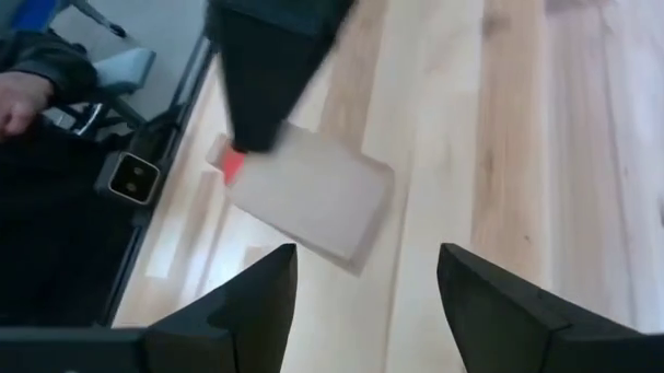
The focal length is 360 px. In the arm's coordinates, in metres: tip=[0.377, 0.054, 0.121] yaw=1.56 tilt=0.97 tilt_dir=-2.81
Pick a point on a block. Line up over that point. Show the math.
Block: at (310, 202)
Going straight down, the gripper lands at: (370, 259)
Gap right in the image ~ -0.007 m
Gap up in the image ~ 0.009 m
Image right, in the arm's axes = (cos(yaw), sin(yaw)) = (cos(1.56), sin(1.56)) = (0.011, 1.000)
Image up, in the arm's axes = (-sin(yaw), cos(yaw)) = (-1.000, 0.011)
Move = gap right * image right + gap up * image up = -0.007 * (0.011, 1.000) + 0.009 * (-1.000, 0.011) = (-0.009, -0.007) m
Goal = tip + move = (0.377, 0.054) + (-0.009, -0.007) = (0.368, 0.047) m
Length of the move = sqrt((-0.009)**2 + (-0.007)**2) = 0.011 m
Lined up before the move (within 0.02 m)? 0.011 < 0.02, so yes
